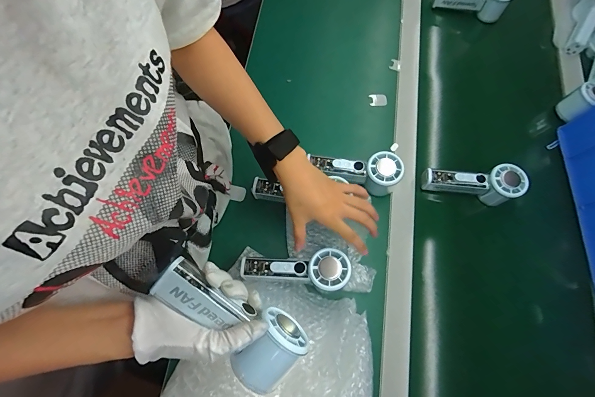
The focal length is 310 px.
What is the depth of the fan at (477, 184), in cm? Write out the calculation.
Endpoints: (421, 188), (529, 181)
Real size ≈ 18.3 cm
Apparent size = √((529 - 421)² + (188 - 181)²) = 108 px
Distance = focal length · real size / apparent size = 310 · 18.3 / 108 = 52.5 cm
